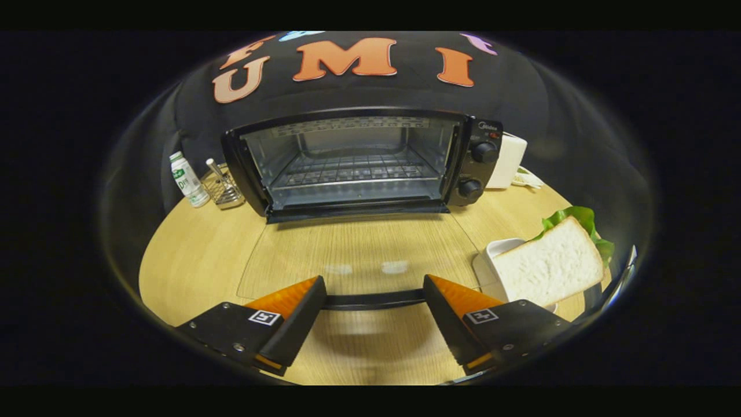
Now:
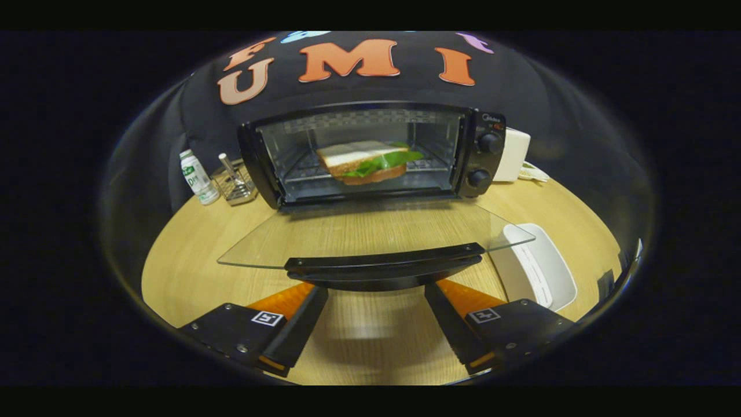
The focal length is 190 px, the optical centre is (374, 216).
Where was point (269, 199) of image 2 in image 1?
[256, 207]
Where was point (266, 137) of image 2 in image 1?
[251, 144]
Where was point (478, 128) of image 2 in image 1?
[473, 137]
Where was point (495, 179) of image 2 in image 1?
[488, 187]
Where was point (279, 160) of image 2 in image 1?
[265, 167]
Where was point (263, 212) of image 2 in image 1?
[252, 218]
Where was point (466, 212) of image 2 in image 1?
[454, 223]
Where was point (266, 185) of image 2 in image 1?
[253, 193]
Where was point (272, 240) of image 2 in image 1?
[261, 247]
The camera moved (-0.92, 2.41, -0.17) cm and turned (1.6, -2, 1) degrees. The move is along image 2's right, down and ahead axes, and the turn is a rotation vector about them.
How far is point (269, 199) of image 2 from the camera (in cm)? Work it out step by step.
Same point in image 1: (256, 207)
Lens distortion: too large to triangulate
Depth ~ 26.4 cm
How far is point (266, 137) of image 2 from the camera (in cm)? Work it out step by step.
Same point in image 1: (251, 144)
Lens distortion: too large to triangulate
Depth ~ 20.0 cm
